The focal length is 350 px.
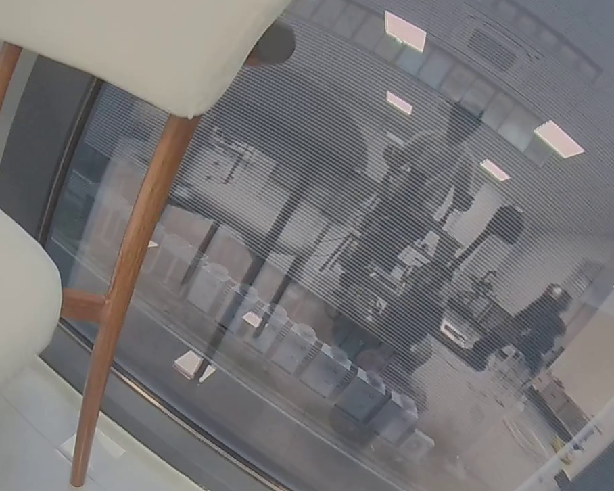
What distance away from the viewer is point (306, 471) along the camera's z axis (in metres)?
0.628

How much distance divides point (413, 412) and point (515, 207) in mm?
398

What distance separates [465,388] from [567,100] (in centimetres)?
52.6

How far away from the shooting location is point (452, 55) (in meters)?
0.531

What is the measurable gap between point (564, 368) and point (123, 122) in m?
0.927

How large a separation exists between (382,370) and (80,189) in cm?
68.9

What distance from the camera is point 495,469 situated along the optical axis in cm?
54.7

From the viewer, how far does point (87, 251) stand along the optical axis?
67.0 cm

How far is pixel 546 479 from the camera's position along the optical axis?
1.716 feet

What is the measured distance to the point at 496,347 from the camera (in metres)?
0.546

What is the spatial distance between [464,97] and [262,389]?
624mm

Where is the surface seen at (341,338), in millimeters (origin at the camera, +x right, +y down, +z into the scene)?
(62, 161, 598)

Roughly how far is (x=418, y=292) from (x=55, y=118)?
719 millimetres

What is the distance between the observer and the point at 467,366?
55.7 cm

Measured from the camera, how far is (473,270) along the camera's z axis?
1.796 feet

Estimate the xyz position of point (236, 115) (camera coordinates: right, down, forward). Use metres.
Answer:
(-0.116, -0.223, 0.594)

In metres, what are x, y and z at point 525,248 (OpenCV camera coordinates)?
(0.353, -0.010, 0.527)

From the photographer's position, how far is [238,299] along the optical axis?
0.631 m
